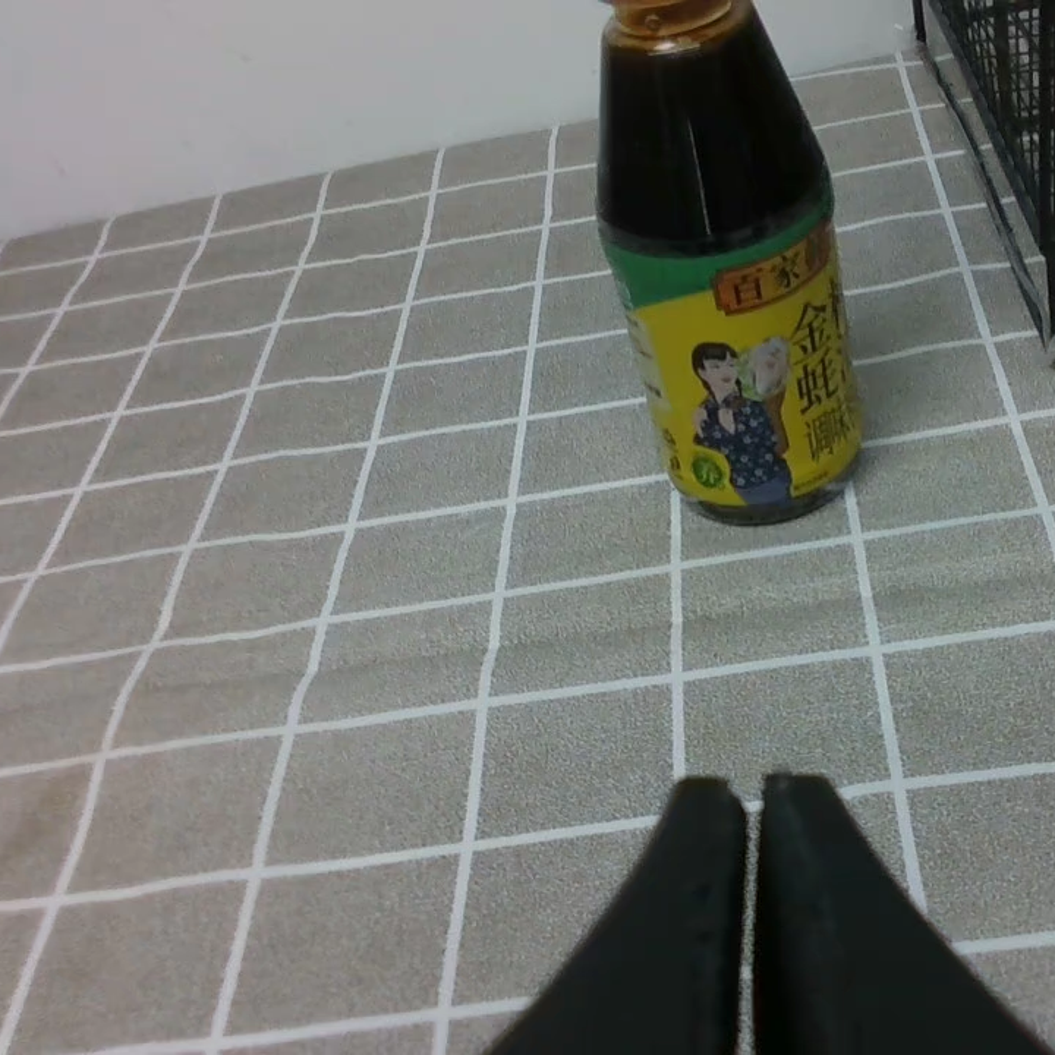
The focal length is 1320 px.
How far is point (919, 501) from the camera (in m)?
0.347
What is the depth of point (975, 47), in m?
0.441
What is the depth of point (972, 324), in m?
0.403
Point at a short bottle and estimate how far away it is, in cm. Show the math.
Position in the image: (728, 292)
Edges: (612, 271), (837, 244)
Size in pixels = √((837 − 612)² + (271 − 244)²) = 227 px
True size ≈ 5.3 cm
Depth = focal length × true size / size in pixels = 1320 × 5.3 / 227 = 30.8 cm
